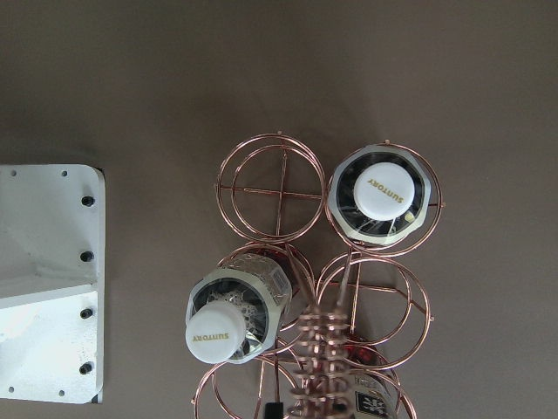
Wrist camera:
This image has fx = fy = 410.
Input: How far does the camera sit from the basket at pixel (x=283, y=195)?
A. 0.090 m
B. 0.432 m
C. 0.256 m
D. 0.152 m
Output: B
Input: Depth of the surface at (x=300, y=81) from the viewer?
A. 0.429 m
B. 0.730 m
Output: A
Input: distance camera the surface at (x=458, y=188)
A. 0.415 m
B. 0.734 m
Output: A
